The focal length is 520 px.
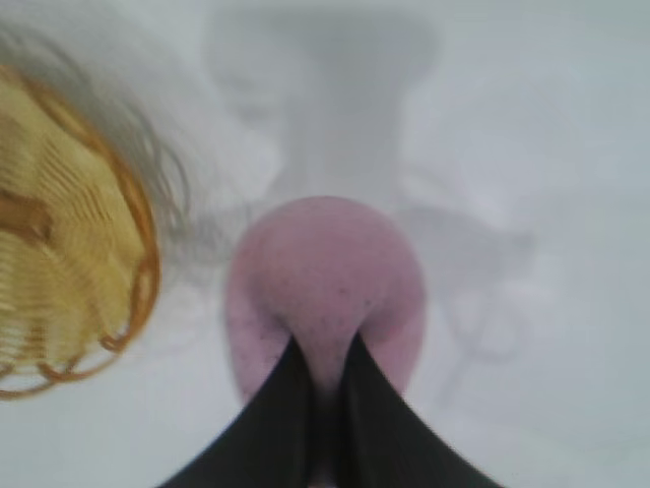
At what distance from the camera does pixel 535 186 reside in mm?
208

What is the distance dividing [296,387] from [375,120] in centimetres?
12.9

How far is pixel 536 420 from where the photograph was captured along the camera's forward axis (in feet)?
0.777

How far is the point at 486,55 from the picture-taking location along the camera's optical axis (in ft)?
0.633

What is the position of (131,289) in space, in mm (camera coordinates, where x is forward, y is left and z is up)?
(201, 75, -22)

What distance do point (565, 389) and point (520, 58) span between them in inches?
5.65

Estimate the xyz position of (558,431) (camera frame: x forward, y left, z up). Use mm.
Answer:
(239, -104, -90)

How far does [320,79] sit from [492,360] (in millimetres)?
139

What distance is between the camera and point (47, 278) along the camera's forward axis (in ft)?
0.665

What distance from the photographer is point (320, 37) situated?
0.622 ft

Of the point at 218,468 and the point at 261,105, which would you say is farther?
the point at 261,105

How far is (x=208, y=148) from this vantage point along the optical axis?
201 mm

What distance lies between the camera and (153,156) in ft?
0.660

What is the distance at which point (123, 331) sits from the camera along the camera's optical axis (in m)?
0.207

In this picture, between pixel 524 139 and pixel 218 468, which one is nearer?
pixel 218 468

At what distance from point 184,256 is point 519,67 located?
0.149m

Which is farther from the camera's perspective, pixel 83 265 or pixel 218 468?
pixel 83 265

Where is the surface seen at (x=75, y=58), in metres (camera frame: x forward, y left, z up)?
(0.190, 0.091, 0.063)

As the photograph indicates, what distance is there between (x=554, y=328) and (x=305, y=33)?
158 mm

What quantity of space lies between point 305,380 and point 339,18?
0.139m

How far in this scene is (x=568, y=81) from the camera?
0.197 meters
